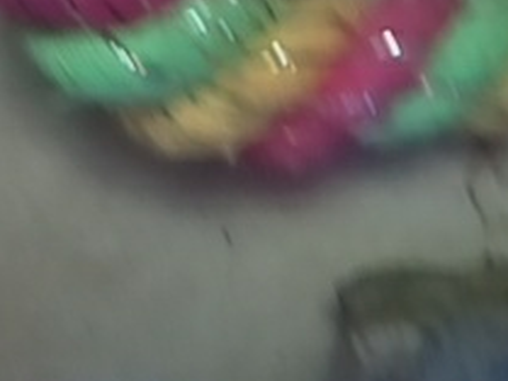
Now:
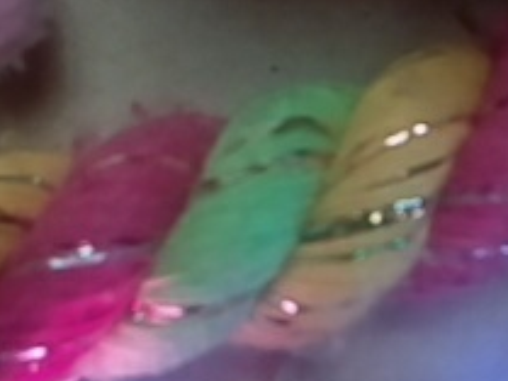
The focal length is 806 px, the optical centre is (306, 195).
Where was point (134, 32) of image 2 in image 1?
out of view
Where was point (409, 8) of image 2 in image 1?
out of view
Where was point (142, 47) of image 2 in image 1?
out of view
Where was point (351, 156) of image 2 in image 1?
out of view
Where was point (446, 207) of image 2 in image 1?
out of view
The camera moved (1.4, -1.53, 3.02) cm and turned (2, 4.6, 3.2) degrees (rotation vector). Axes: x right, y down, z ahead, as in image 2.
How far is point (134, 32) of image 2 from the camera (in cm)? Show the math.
Match in image 1: out of view, so can't triangulate
Estimated depth ≈ 6.0 cm
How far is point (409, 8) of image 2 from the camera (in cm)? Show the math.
Match in image 1: out of view, so can't triangulate
Estimated depth ≈ 6.3 cm
